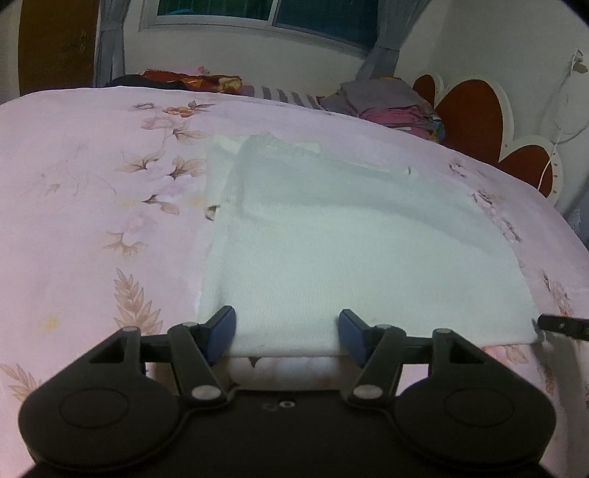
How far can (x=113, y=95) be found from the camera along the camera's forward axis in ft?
1.191

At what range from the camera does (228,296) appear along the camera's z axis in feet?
0.529

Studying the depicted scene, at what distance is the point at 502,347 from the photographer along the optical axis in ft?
0.589

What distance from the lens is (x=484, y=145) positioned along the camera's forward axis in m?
1.101

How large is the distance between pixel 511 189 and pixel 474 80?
1047mm

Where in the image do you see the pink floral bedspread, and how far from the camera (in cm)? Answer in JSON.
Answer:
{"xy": [92, 220], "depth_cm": 17.3}

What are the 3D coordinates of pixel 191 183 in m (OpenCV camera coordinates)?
(-0.090, -0.060, 0.233)

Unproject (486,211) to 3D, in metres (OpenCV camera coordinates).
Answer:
(0.357, -0.068, 0.403)

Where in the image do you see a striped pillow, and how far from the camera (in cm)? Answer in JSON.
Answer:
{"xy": [283, 95], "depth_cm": 152.6}

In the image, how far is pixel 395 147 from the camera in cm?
45.8

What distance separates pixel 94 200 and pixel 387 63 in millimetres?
2044

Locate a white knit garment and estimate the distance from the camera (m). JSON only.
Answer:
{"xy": [331, 250], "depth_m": 0.207}

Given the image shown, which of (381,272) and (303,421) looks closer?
(303,421)

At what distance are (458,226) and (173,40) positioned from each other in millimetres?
1922

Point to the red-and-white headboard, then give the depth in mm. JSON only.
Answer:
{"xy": [475, 110], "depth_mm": 1122}

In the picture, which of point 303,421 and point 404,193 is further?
point 404,193

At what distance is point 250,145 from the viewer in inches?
11.95

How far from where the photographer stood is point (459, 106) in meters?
1.239

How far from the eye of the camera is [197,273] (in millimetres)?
168

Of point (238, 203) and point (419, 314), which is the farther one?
point (238, 203)

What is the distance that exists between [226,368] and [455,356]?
112 millimetres
